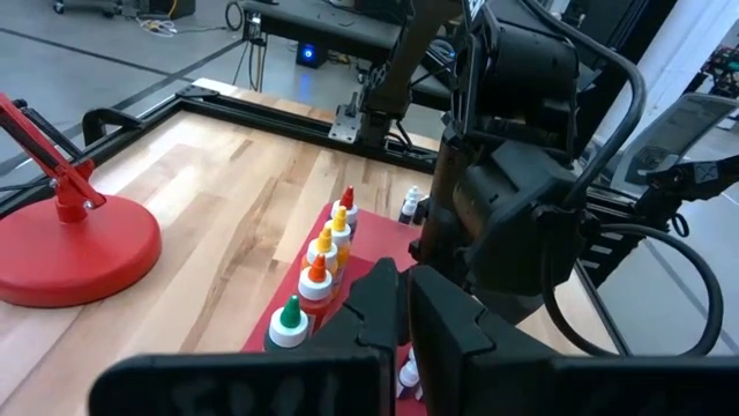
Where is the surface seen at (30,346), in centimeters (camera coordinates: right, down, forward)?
(-28.2, 11.1, 30.5)

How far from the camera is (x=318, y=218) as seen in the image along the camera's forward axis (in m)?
0.532

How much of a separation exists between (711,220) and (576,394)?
4.302 meters

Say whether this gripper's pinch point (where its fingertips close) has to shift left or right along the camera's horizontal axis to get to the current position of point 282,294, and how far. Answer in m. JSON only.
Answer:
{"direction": "left", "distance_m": 0.109}

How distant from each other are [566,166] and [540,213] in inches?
2.39

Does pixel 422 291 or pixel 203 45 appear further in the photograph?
pixel 203 45

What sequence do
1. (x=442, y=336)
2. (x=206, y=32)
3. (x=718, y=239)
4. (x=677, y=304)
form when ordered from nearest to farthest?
(x=442, y=336)
(x=677, y=304)
(x=718, y=239)
(x=206, y=32)

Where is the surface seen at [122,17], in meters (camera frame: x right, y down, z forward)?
(-2.543, -1.974, 3.764)

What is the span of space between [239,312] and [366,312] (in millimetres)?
347

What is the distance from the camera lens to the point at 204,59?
3426 millimetres

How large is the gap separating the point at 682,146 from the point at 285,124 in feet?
8.848

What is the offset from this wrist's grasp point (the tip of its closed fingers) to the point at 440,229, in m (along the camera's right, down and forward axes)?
(0.042, -0.006, 0.179)

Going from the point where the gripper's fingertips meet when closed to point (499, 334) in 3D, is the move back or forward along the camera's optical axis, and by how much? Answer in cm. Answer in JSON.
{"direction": "back", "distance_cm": 4.5}

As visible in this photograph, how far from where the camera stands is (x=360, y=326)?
0.065 metres

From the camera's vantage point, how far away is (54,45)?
9.544 feet

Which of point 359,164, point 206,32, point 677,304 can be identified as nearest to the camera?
point 359,164

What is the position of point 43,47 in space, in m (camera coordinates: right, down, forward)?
(-2.512, -1.250, 2.824)

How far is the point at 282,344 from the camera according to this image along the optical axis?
0.272 metres

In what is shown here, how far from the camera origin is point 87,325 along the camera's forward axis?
0.330 meters

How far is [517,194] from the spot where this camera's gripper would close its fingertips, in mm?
110

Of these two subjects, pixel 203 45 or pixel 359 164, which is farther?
pixel 203 45

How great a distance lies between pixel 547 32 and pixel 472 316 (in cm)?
23.7

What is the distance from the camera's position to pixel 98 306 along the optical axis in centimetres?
34.7

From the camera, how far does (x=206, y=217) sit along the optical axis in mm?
480

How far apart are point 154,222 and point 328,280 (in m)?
0.234

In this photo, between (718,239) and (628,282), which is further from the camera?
(718,239)

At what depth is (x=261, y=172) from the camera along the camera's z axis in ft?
1.958
